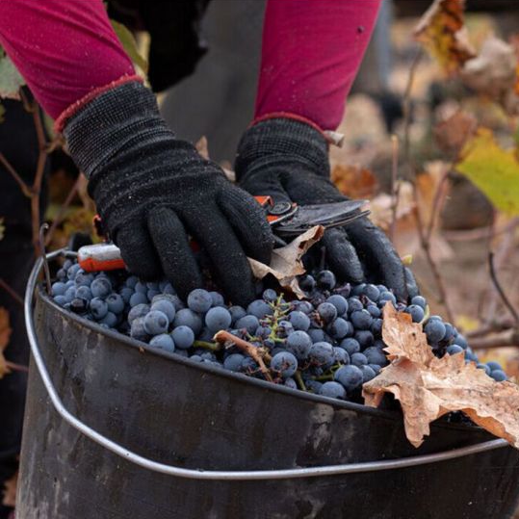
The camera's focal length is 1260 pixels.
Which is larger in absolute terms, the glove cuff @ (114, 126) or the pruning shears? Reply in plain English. In actual size, the bigger of the pruning shears and the glove cuff @ (114, 126) is the pruning shears.
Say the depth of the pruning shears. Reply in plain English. From the viewpoint of this photo, the pruning shears are 94.8cm away.
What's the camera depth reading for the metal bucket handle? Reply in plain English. Seen from the camera, the metal bucket handle lies at a depth of 82.2cm.
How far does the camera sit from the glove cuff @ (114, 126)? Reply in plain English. The image puts the glove cuff @ (114, 126) at a depth of 95.4cm.
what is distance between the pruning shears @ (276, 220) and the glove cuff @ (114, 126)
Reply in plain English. The 3D distance between the pruning shears @ (276, 220) and the glove cuff @ (114, 126) comes to 14.3cm.
